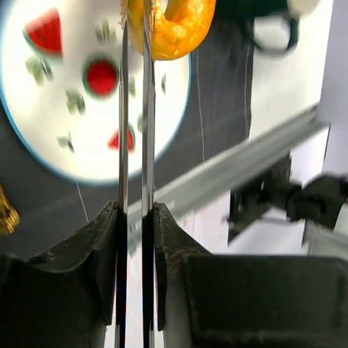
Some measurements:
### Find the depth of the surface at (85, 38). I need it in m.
0.247 m

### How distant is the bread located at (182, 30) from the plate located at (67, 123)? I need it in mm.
129 mm

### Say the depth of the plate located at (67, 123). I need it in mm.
256 mm

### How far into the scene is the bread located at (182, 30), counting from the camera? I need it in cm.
20.7 cm

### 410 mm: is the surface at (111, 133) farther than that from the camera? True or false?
false

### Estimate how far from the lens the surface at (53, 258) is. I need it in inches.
2.9 in

